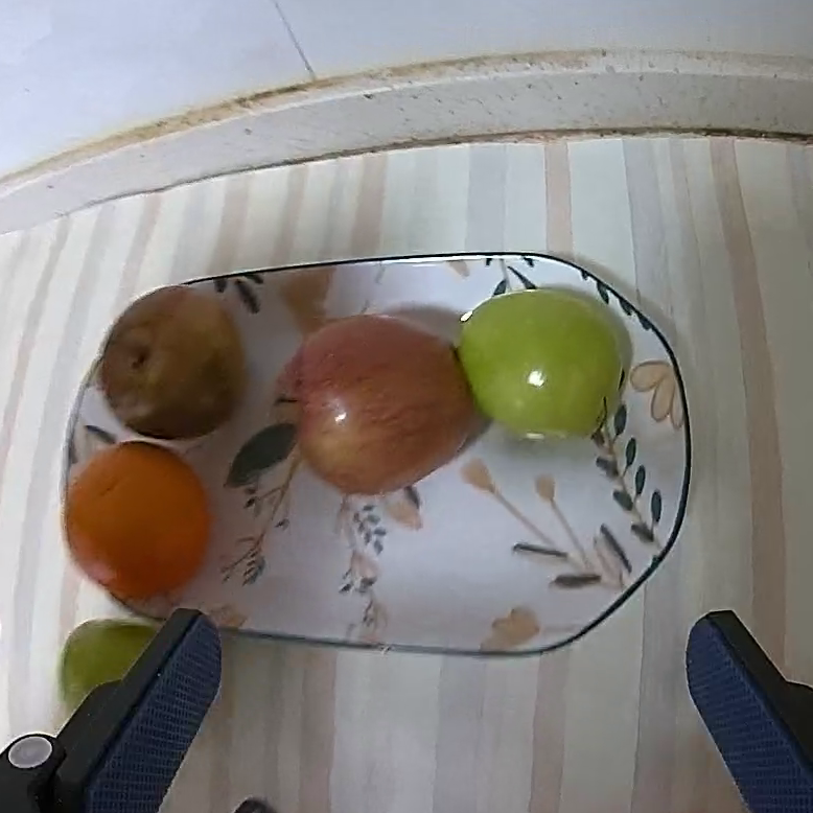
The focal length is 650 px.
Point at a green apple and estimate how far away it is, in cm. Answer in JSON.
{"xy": [542, 359], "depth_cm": 21.5}
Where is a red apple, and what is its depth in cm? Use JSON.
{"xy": [380, 401], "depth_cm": 21.1}
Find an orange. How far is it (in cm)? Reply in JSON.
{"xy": [138, 518], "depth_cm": 22.6}
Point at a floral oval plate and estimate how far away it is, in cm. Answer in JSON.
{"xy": [540, 568], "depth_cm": 23.9}
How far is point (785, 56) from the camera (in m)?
0.245
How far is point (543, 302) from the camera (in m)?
0.220
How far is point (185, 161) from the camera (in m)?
0.328
